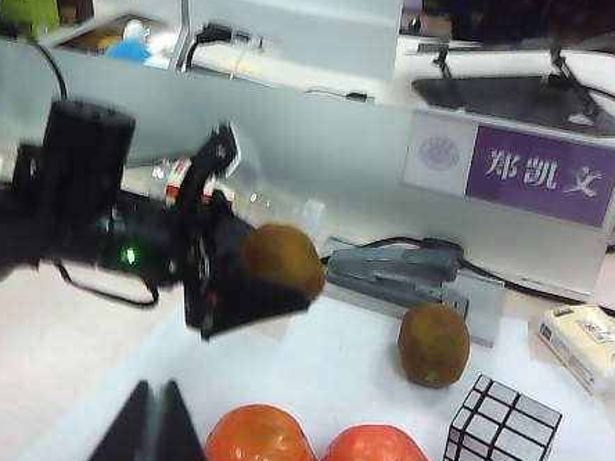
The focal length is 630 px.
How far are you from the cube at (500, 427)? Measure from the fingertips. Tell me briefly.
Around 0.420 m to the cube at (500, 427).
